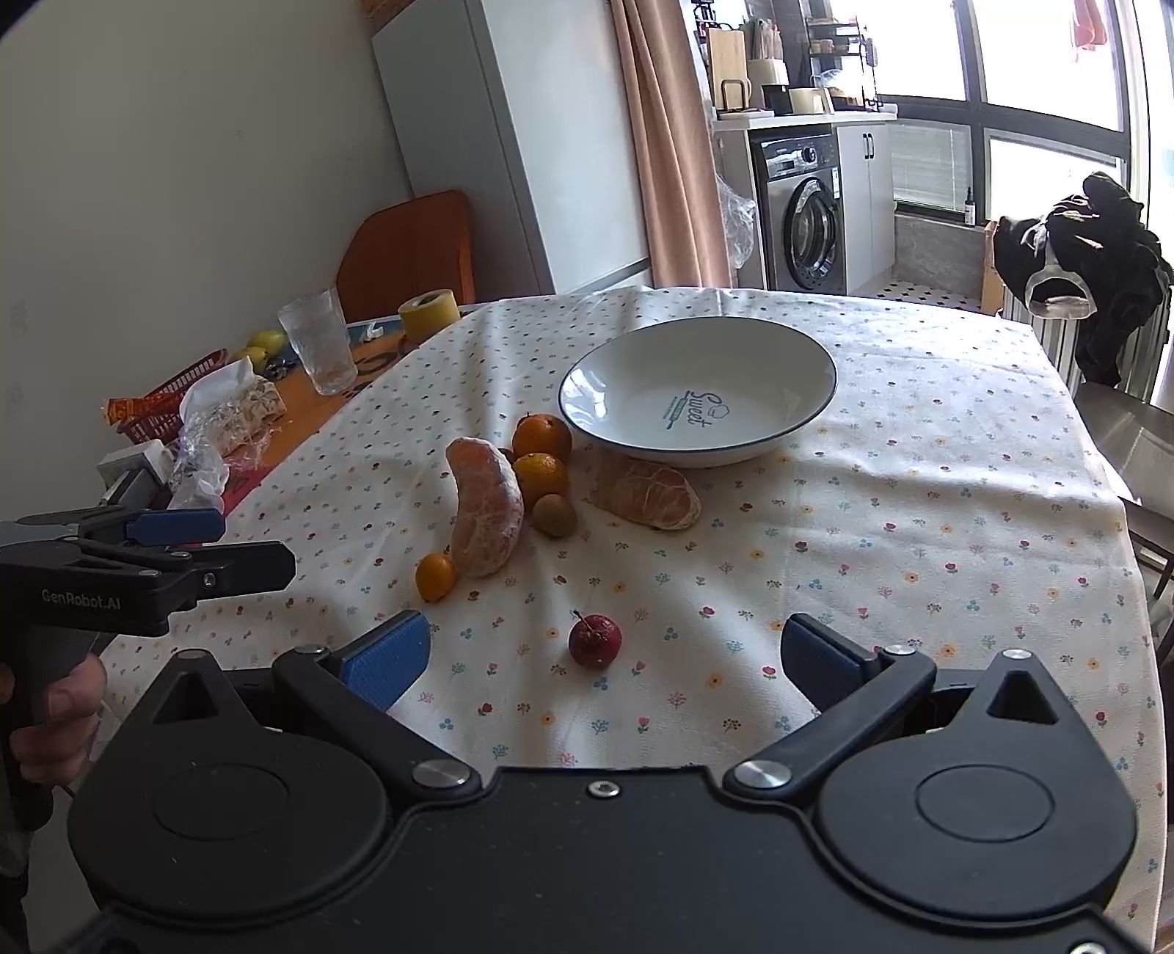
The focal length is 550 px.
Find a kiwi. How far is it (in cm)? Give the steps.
Position in the image: (555, 514)
Endpoints: (533, 505), (576, 526)
Size in the image = √((576 - 533)² + (526 - 505)²) = 48 px
Physical size ≈ 2.9 cm
Distance from the camera = focal length · physical size / size in the image = 550 · 2.9 / 48 = 33.2 cm
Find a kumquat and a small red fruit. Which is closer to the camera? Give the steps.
Kumquat: at (436, 577), depth ≈ 30.9 cm
Small red fruit: at (594, 641), depth ≈ 25.0 cm
Compare the depths: 25.0 < 30.9
Closer to the camera: small red fruit
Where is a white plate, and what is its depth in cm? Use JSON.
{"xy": [600, 362], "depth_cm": 44.9}
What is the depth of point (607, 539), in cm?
32.2
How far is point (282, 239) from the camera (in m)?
1.145
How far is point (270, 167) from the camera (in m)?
1.036
